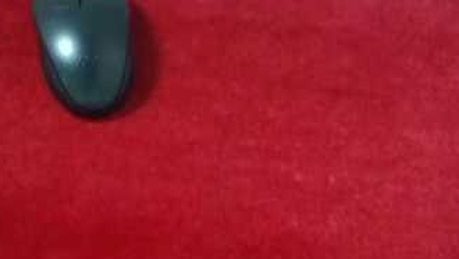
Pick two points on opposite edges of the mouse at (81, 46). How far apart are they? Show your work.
Actual size ≈ 4.9 cm
Edges: (41, 50), (129, 43)
Size in the image = √((129 - 41)² + (50 - 43)²) = 88 px
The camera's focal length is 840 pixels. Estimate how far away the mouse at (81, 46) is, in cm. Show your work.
Depth = focal length × actual size / size in the image = 840 × 4.9 / 88 = 46.8 cm
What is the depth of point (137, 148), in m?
0.470
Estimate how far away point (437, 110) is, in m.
0.496
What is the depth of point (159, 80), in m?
0.506
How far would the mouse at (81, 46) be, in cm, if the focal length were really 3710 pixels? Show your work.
Depth = focal length × actual size / size in the image = 3710 × 4.9 / 88 = 206.6 cm
